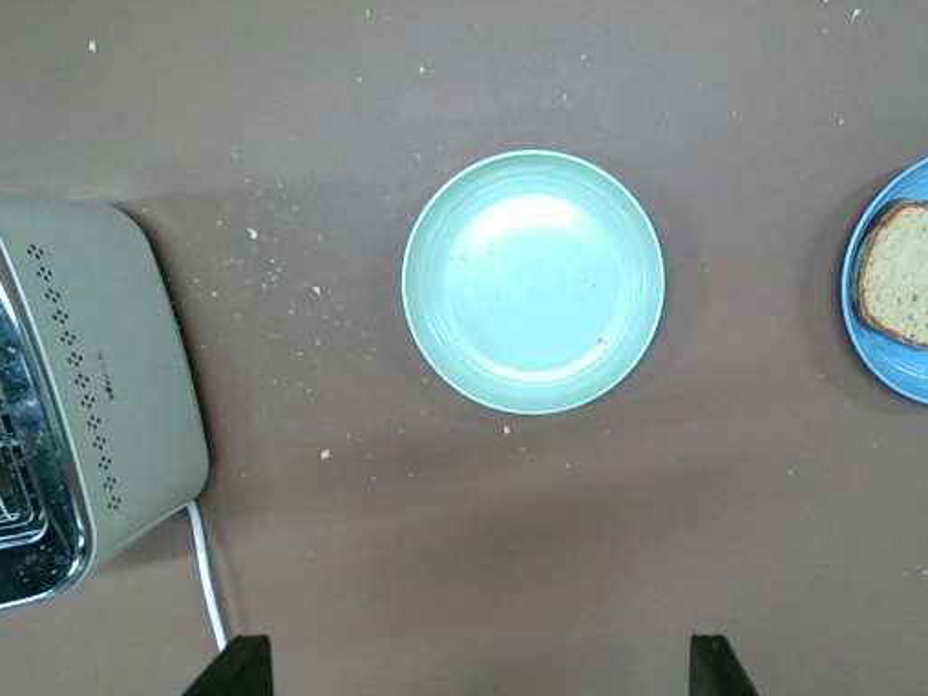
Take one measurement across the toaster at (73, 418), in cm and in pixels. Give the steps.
Physical size ≈ 25.1 cm
Edge pixels: (73, 201), (73, 585)
Size in the image = 585 - 201 = 384 px
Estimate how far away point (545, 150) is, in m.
0.538
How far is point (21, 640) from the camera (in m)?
0.612
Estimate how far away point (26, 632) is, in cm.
61.1
